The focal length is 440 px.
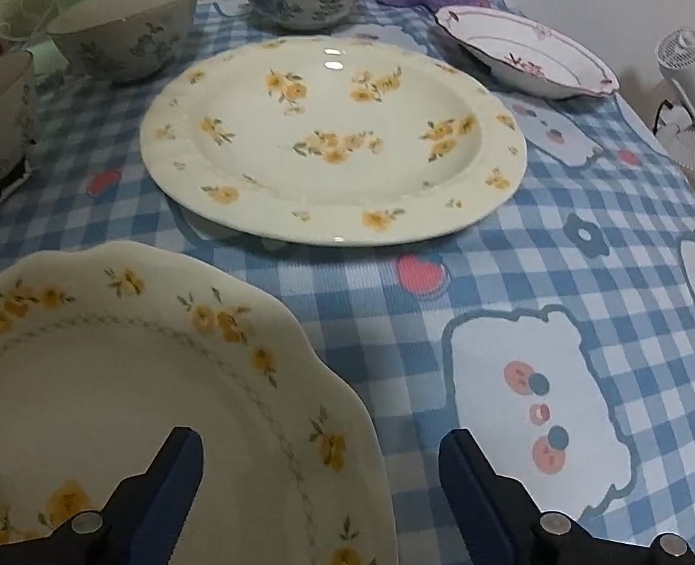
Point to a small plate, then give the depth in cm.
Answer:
(529, 51), 37.0 cm

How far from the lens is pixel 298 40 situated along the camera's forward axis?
0.890 feet

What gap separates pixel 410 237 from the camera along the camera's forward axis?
6.41 inches

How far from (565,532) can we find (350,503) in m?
0.062

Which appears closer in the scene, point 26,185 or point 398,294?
point 398,294

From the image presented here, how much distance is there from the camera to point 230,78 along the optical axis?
242 millimetres

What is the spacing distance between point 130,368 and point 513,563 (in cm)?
14.0

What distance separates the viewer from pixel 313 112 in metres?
0.257

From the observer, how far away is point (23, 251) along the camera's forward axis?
18.8 cm

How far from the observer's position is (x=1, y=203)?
21.1cm

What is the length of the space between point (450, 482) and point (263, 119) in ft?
0.732

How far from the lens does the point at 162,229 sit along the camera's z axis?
0.199 metres

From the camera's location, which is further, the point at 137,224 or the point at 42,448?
the point at 137,224

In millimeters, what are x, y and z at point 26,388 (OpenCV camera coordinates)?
(-126, 39, 134)

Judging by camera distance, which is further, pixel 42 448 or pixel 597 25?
pixel 597 25

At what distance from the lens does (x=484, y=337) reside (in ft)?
0.582

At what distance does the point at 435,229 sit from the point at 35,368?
16.8 centimetres

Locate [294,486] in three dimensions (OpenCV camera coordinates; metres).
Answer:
(-0.016, 0.062, 0.121)

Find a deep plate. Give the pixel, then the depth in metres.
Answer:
(331, 140), 0.241 metres
